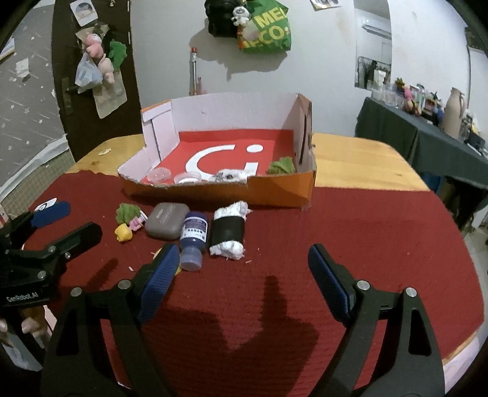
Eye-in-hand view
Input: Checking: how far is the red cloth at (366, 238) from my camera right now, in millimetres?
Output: Around 173 millimetres.
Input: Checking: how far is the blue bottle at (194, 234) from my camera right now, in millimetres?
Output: Around 167 millimetres.
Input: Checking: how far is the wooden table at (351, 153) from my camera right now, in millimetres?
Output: Around 348 millimetres.
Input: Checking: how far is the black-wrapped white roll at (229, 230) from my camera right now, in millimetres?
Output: Around 176 millimetres.
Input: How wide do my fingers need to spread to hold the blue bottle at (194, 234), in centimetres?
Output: Best guess: 2.5 centimetres.
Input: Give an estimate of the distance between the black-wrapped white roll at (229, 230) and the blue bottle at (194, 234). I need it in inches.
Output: approx 1.3 inches
